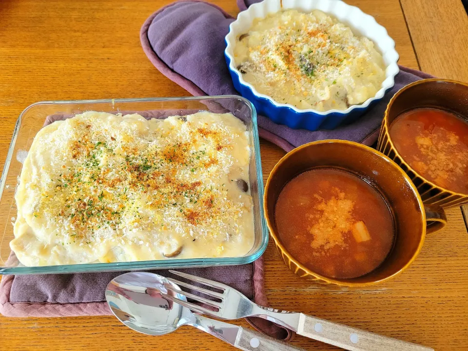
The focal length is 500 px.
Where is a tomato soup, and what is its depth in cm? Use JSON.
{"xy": [334, 223], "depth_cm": 36.3}
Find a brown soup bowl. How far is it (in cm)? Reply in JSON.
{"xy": [379, 179], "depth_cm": 37.8}
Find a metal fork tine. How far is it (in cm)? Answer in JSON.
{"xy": [191, 305], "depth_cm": 36.8}
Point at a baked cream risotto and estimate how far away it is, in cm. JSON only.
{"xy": [135, 189], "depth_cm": 39.5}
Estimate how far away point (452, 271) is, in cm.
40.2
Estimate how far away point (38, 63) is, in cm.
50.0
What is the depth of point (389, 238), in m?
0.36
